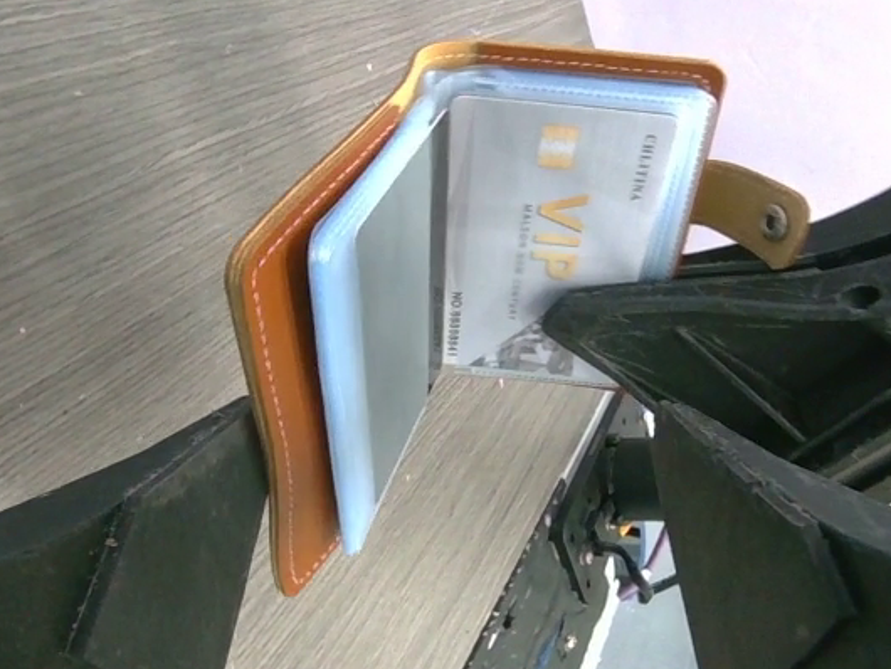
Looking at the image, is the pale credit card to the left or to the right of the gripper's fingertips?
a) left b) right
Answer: b
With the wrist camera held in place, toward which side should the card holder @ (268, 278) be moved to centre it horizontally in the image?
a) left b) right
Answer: b
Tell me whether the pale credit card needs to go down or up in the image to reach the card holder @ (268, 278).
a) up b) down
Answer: b
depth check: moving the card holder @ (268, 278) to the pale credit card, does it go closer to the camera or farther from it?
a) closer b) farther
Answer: b
